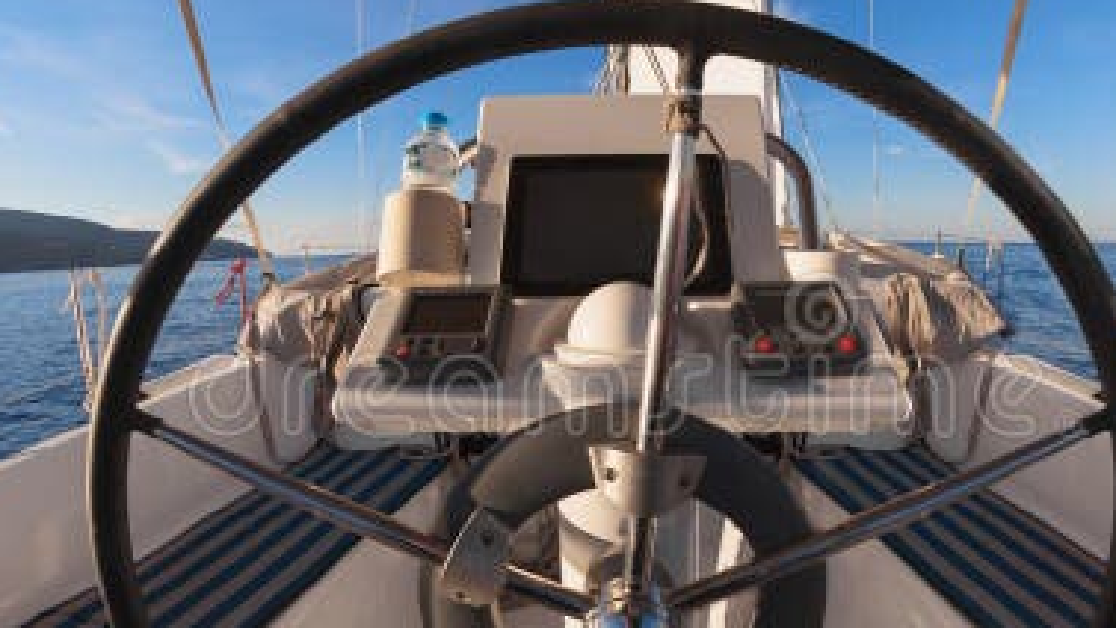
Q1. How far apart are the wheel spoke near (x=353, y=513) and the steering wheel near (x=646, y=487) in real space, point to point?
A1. That's roughly 23.8 centimetres.

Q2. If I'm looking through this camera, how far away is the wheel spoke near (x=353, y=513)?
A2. Roughly 77.8 centimetres from the viewpoint.

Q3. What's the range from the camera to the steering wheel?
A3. I'd say 73.7 centimetres.

